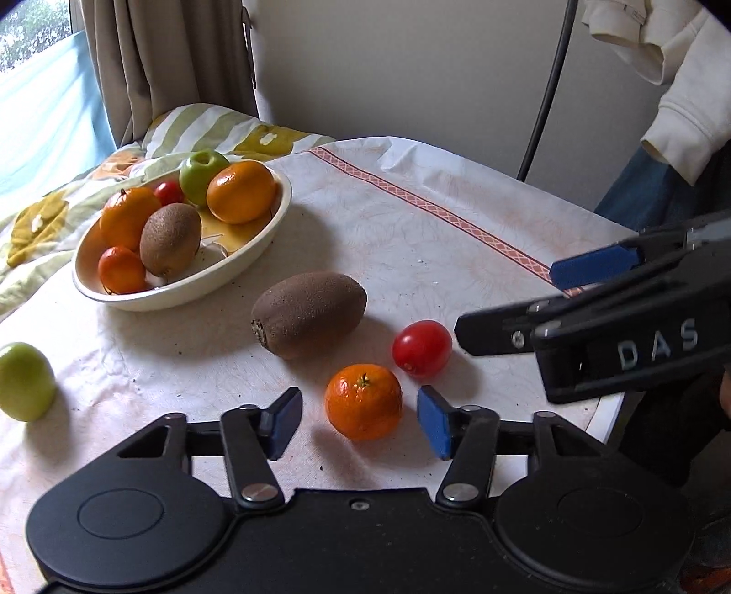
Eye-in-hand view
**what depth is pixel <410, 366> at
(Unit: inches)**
6.9

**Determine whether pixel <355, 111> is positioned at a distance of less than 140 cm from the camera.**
yes

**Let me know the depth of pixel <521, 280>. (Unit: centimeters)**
24.1

